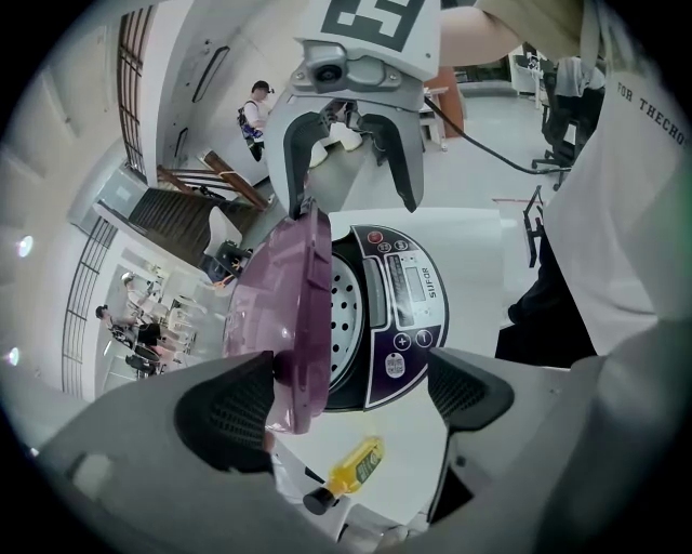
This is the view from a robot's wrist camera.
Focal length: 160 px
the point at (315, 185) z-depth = 208 centimetres
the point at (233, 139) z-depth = 223 centimetres
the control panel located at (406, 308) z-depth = 15 centimetres
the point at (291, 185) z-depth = 13 centimetres
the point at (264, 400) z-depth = 6 centimetres
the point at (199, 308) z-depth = 205 centimetres
